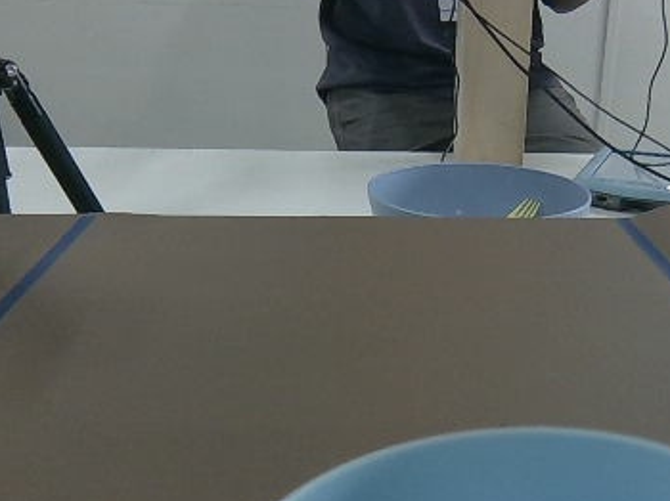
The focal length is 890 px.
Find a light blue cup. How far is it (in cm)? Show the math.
Position in the image: (429, 192)
Edges: (368, 190), (586, 190)
Size in the image = 586 - 368 = 218 px
Actual size ~ 19.7 cm
Depth = focal length * actual size / size in the image = 890 * 19.7 / 218 = 80.4 cm
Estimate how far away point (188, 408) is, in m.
0.397
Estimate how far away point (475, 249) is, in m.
0.611
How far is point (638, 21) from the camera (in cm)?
249.6
